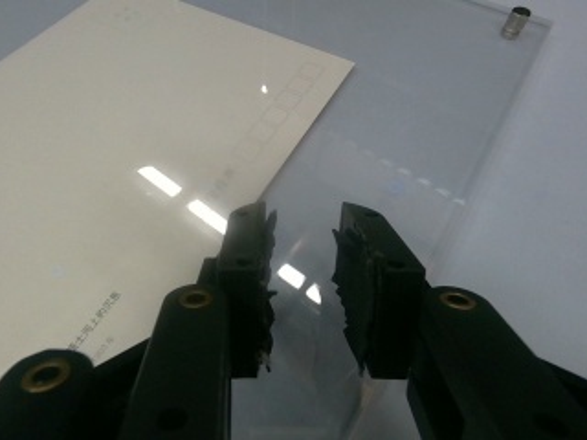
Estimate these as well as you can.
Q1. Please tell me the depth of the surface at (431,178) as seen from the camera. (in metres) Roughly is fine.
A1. 0.15

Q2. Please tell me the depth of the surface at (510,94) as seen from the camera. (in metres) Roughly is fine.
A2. 0.18

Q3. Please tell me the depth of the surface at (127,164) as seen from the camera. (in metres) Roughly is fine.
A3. 0.14

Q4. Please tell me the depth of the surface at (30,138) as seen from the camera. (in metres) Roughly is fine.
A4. 0.14

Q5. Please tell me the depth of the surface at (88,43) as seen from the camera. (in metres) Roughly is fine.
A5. 0.17

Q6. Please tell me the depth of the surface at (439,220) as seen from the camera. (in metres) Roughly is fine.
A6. 0.14

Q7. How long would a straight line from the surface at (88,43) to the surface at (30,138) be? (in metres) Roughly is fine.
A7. 0.06

